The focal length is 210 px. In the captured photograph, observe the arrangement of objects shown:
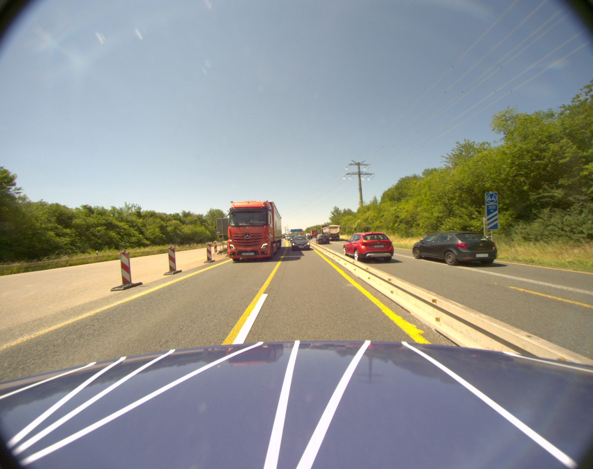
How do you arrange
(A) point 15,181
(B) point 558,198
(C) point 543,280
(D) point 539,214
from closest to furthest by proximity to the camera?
(C) point 543,280
(B) point 558,198
(D) point 539,214
(A) point 15,181

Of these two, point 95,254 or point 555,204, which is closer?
point 555,204

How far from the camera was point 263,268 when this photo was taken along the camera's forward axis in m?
10.8

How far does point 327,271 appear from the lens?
9262mm

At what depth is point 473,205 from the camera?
16.7 m

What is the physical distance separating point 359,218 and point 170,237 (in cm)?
4389

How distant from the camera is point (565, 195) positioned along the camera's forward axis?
10.5 metres

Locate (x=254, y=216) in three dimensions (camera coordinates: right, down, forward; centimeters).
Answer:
(-293, -138, 1427)

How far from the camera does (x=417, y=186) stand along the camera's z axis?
1179 inches

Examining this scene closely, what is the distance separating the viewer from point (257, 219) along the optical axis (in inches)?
557

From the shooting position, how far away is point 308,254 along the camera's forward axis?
17.3 m

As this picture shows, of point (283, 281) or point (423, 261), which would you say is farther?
point (423, 261)

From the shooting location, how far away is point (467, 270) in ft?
27.7

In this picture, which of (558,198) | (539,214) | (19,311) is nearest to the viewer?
(19,311)

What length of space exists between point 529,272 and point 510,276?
635 mm

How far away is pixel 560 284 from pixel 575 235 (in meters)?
7.44

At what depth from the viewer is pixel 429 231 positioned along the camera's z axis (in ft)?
69.0

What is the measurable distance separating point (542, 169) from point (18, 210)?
43.1m

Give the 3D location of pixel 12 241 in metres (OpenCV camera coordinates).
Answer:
(-27.25, 0.46, 19.89)

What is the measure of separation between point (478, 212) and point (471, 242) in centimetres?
1196

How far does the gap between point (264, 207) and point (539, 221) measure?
50.8ft

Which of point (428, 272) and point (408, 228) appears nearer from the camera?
point (428, 272)

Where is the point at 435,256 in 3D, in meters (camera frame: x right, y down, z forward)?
(6.40, 0.89, 9.68)
